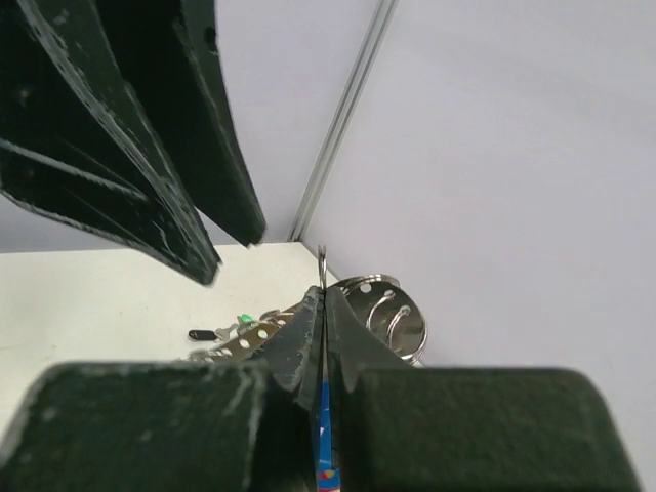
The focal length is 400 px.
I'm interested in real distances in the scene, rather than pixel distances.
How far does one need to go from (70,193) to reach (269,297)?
0.651 metres

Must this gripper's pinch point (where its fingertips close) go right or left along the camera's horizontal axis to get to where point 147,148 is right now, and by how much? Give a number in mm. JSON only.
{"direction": "left", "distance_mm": 56}

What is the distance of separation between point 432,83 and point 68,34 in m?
0.782

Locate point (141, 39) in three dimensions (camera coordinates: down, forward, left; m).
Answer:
(-0.076, 0.143, 0.068)

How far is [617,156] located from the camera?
0.576 m

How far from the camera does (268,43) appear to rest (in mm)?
751

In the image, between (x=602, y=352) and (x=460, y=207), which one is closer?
(x=602, y=352)

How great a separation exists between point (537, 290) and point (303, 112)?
0.596 m

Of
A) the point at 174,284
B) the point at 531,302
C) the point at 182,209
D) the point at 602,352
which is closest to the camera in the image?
the point at 182,209

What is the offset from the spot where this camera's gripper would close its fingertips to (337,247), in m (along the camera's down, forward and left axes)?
(-0.021, 0.836, -0.022)

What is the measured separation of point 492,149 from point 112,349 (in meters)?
0.689

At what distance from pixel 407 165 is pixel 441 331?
0.346m

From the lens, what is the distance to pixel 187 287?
0.718 metres

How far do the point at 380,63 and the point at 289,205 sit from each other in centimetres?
39.8

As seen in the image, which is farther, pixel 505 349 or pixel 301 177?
pixel 301 177

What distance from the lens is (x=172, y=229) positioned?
0.140 m

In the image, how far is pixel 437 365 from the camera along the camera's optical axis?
0.802 meters

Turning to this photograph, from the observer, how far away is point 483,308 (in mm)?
730

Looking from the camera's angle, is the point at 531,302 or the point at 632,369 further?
the point at 531,302

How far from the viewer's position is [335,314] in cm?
11.4

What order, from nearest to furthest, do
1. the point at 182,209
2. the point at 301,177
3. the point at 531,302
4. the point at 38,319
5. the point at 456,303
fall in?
the point at 182,209 < the point at 38,319 < the point at 531,302 < the point at 456,303 < the point at 301,177

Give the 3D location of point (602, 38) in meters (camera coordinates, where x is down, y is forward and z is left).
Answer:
(-0.311, 0.583, -0.403)

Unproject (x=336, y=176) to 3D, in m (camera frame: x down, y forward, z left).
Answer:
(-0.177, 0.980, -0.018)

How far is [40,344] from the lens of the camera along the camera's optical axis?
0.512 meters

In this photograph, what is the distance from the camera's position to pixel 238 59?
73.2 centimetres

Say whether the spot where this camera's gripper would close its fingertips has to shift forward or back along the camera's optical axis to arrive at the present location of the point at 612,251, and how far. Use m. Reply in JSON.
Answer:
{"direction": "forward", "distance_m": 0.436}

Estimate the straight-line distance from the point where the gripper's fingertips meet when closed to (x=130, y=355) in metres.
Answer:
0.503
